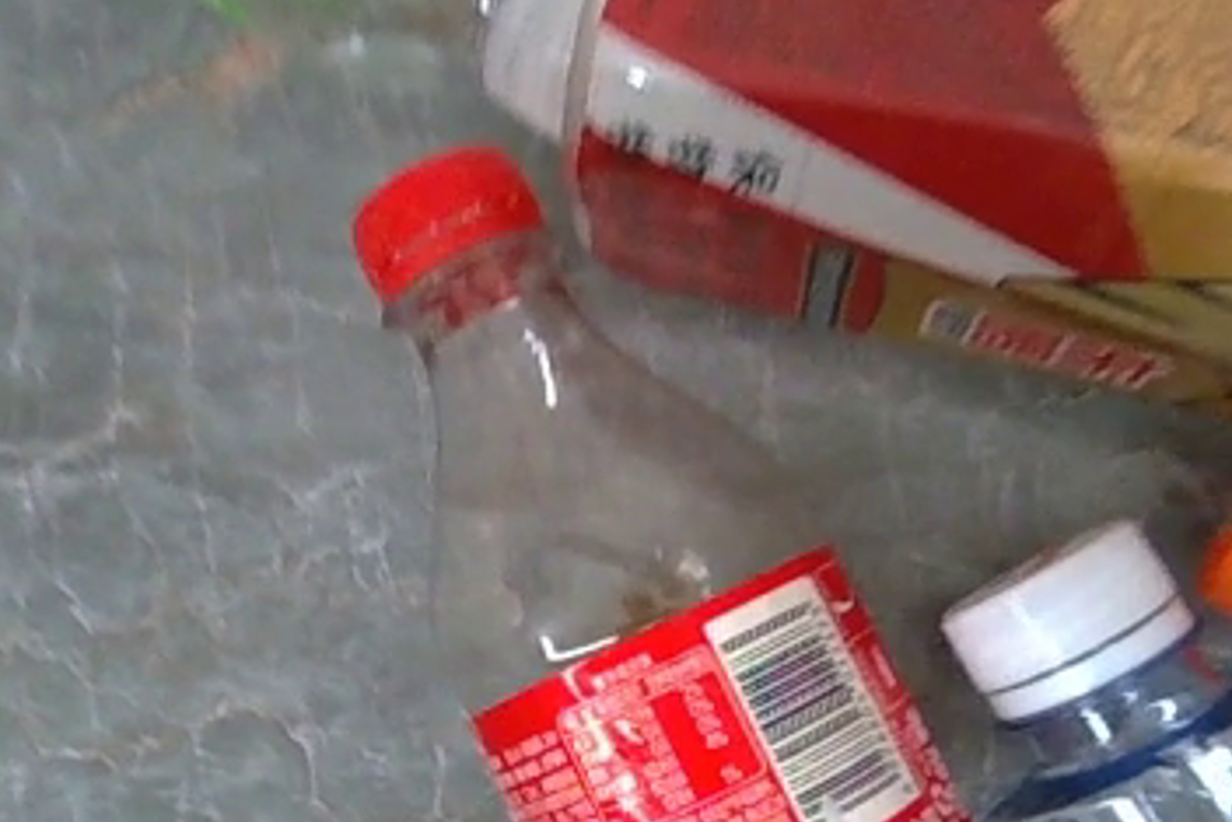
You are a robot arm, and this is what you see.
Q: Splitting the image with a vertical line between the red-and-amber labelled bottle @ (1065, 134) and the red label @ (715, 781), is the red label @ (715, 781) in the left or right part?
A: left
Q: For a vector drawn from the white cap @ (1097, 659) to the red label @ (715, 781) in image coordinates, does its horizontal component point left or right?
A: left
